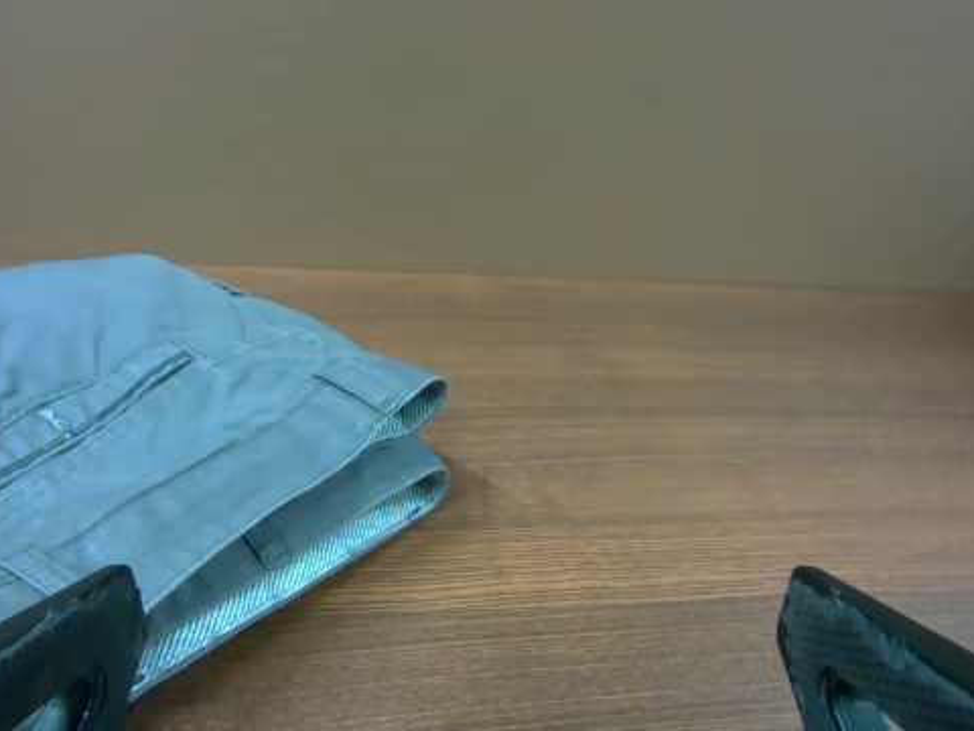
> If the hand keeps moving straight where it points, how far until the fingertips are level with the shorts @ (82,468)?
The shorts @ (82,468) is 15.3 cm ahead.
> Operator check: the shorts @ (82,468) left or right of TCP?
left
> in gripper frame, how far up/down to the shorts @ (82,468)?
It's 8.4 cm down.
